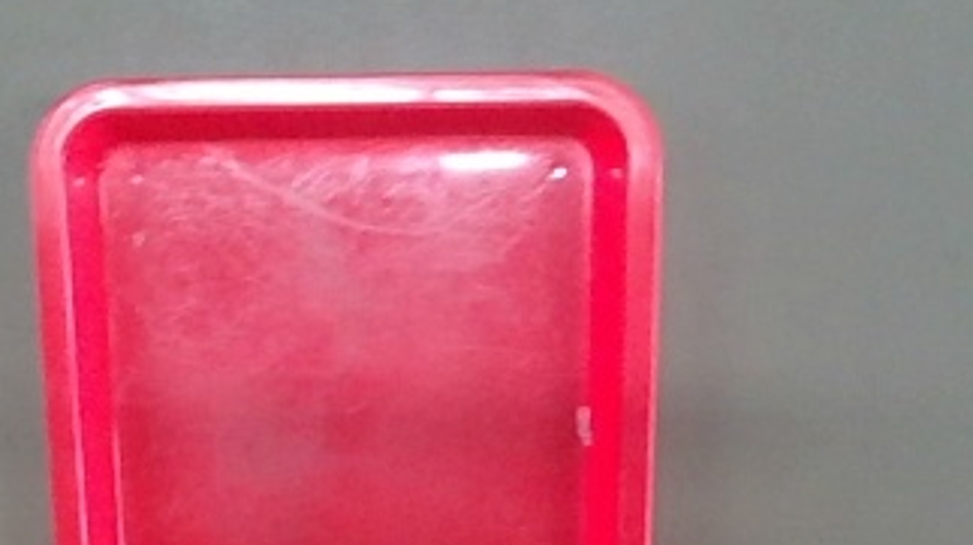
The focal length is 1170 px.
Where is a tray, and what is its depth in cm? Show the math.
Location: (347, 100)
Edge pixels: (49, 449), (651, 443)
Apparent size = √((651 − 49)² + (449 − 443)²) = 602 px
Real size ≈ 26.7 cm
Distance = focal length × real size / apparent size = 1170 × 26.7 / 602 = 51.9 cm
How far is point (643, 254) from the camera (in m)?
0.50
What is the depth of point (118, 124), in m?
0.50
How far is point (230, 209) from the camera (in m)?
0.52
